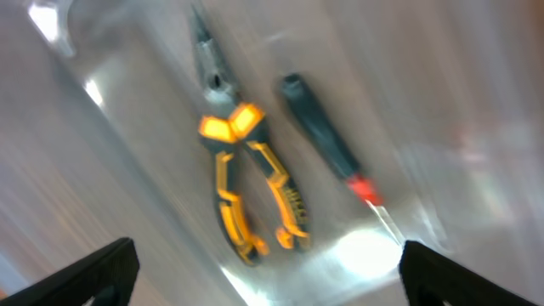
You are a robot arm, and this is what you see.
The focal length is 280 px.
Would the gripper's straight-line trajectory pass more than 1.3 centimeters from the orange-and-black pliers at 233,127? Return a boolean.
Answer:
true
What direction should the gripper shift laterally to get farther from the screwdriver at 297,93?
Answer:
left
